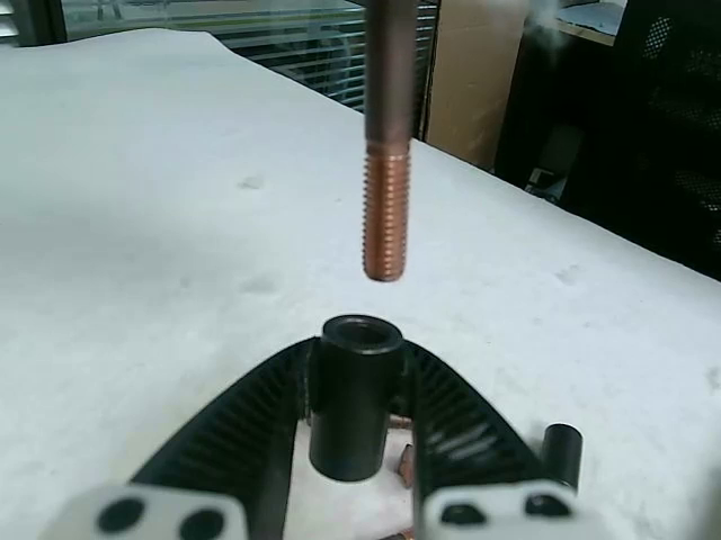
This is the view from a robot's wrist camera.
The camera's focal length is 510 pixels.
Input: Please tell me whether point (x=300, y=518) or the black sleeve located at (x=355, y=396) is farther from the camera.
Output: Farther: point (x=300, y=518)
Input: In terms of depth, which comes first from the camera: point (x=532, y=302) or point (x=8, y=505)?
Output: Point (x=8, y=505) is closer.
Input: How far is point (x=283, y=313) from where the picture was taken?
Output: It's 28.1 cm away.
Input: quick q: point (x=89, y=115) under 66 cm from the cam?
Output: Yes
